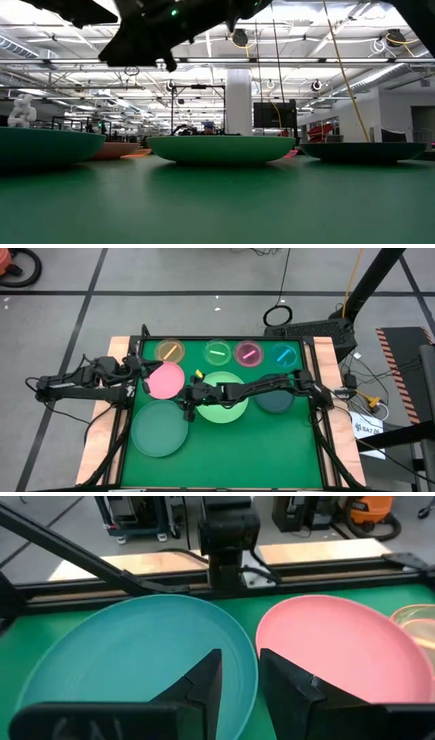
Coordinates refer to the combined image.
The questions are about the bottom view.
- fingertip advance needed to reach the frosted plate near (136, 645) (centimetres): 16.9
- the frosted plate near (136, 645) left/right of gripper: left
